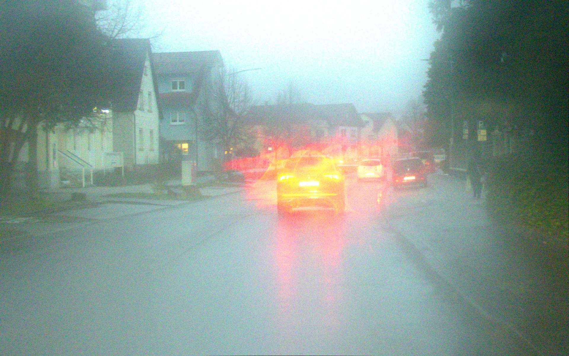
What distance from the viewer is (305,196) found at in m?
26.5

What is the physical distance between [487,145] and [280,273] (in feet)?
100

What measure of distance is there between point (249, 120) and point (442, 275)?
57551mm

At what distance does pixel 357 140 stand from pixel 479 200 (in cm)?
3490

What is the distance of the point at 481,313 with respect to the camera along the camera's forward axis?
990 centimetres

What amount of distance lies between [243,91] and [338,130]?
7.09 metres

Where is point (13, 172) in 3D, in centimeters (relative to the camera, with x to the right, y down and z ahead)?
(-1133, -7, 4277)

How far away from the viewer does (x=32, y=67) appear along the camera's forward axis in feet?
105

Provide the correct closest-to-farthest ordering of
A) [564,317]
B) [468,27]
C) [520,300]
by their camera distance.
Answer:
[564,317], [520,300], [468,27]

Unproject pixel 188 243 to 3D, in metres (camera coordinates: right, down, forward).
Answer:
(-1.67, 1.22, 18.00)

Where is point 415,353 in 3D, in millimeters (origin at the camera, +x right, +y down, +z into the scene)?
(1053, 1404, 8041)

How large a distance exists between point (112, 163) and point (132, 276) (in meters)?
44.7

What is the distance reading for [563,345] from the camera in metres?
7.69

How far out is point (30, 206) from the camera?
1197 inches

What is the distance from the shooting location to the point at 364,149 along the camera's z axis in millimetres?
69493

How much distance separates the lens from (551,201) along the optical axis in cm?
1787

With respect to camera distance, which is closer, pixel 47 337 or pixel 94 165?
pixel 47 337

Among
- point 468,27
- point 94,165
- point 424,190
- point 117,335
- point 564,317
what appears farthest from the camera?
point 94,165

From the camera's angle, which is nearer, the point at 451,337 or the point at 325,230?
the point at 451,337

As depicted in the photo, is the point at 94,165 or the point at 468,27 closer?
the point at 468,27

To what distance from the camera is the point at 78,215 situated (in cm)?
2770

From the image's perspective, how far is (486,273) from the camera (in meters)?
12.8

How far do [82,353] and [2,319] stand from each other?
1.93 m
